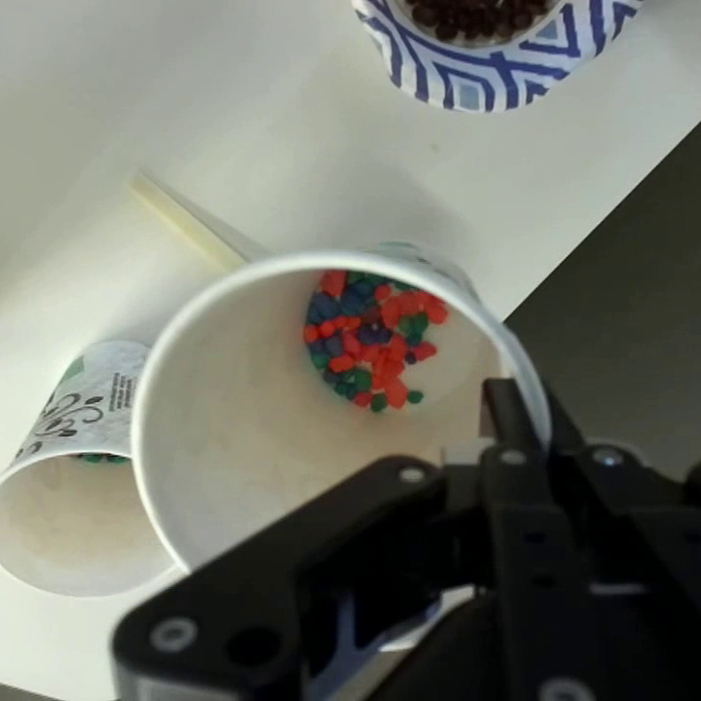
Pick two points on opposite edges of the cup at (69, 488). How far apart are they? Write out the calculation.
True size ≈ 9.8 cm
Opposite edges: (57, 386), (83, 596)
Size in the image = √((83 − 57)² + (596 − 386)²) = 212 px
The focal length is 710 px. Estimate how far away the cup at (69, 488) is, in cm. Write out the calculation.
Depth = focal length × true size ÷ size in the image = 710 × 9.8 ÷ 212 = 32.8 cm
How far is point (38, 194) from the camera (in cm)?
34.1
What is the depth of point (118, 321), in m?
0.381
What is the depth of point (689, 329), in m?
0.542
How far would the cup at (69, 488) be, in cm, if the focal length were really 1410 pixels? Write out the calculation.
Depth = focal length × true size ÷ size in the image = 1410 × 9.8 ÷ 212 = 65.2 cm
